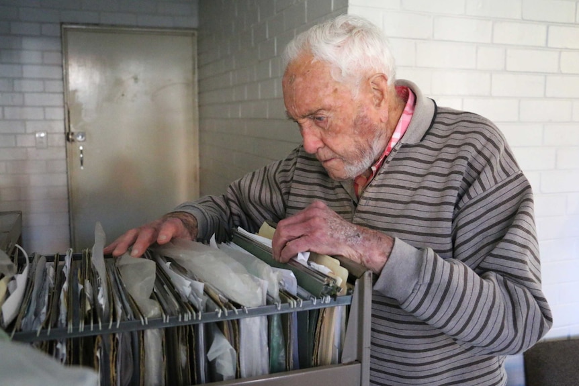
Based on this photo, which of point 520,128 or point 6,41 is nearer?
point 520,128

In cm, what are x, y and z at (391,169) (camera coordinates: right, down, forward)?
(25, -6, 132)

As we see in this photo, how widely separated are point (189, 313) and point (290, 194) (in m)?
0.85

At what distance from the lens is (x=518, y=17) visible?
7.29ft

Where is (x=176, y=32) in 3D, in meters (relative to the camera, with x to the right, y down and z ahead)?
(-0.88, -1.24, 4.28)

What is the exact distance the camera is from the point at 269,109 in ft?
8.74

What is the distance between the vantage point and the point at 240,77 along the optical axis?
3.13 metres

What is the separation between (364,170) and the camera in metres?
1.39

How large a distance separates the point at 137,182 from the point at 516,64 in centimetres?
304

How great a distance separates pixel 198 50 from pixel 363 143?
3250mm

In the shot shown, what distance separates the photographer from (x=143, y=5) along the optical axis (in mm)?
4199

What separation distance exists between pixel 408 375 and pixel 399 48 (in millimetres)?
1280

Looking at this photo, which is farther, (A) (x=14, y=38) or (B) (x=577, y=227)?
(A) (x=14, y=38)

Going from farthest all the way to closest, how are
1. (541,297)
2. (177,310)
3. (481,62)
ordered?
1. (481,62)
2. (541,297)
3. (177,310)

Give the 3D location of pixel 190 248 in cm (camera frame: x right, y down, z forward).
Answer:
(-20, 11, 112)

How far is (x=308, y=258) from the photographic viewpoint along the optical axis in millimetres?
1032

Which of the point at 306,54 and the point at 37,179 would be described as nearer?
the point at 306,54

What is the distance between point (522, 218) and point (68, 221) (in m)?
3.86

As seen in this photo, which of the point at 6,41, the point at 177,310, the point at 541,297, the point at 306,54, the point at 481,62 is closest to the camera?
the point at 177,310

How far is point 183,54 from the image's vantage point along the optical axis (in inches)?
171

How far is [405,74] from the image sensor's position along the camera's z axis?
2086 millimetres

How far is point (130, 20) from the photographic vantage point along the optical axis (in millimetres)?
4191

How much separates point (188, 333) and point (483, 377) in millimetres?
753
